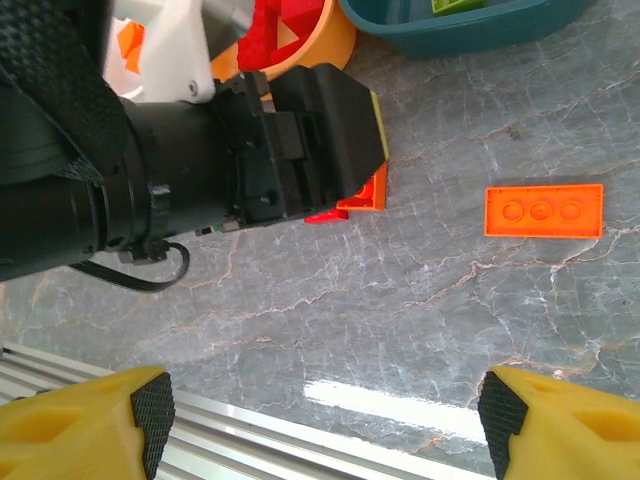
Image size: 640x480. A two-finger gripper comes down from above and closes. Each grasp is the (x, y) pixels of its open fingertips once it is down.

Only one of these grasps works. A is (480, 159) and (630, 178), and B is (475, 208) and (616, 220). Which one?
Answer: B

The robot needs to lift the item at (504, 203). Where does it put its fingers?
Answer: [[539, 255], [541, 171]]

